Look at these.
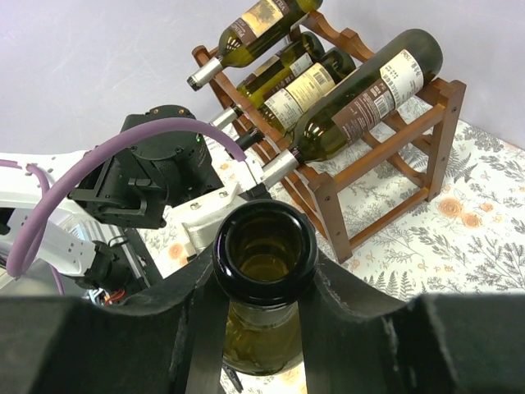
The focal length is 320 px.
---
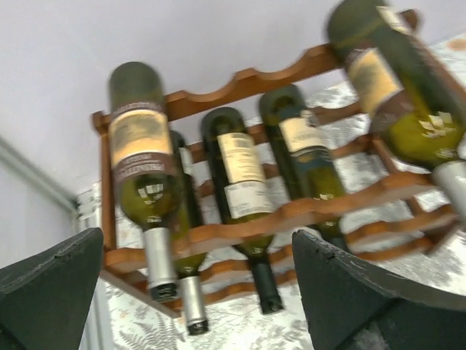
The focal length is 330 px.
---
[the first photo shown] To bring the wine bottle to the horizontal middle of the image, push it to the left.
